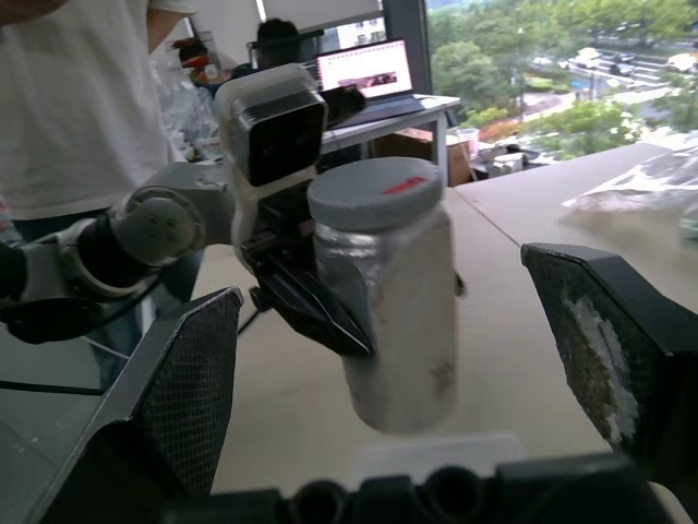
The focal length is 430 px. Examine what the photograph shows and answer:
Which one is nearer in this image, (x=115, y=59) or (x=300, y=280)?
(x=300, y=280)

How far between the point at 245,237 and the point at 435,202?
4.65 inches

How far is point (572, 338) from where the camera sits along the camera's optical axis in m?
0.081

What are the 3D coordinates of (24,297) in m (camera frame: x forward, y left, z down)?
(0.289, 0.219, 0.025)

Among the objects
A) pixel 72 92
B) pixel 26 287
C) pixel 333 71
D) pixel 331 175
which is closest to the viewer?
pixel 331 175

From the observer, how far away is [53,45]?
853 millimetres

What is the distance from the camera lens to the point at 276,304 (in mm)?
204

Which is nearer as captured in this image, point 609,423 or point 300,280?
point 609,423

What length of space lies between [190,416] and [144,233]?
0.259 metres

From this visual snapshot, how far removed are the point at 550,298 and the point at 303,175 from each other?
162mm

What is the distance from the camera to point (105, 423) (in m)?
0.060

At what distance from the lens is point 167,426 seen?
0.066 meters

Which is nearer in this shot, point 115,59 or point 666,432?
point 666,432

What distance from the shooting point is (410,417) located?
7.53 inches

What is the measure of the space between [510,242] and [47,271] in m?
0.471

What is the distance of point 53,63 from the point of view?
2.828ft

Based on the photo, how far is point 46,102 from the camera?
0.873m

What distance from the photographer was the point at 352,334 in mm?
172

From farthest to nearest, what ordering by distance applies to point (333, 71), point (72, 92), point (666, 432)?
point (333, 71) → point (72, 92) → point (666, 432)

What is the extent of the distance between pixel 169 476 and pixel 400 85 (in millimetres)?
1330

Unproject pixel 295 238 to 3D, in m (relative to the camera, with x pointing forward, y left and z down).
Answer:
(0.213, 0.025, -0.011)

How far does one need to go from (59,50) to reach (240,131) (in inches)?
36.14

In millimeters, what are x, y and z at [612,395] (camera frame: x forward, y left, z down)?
(69, -44, 22)
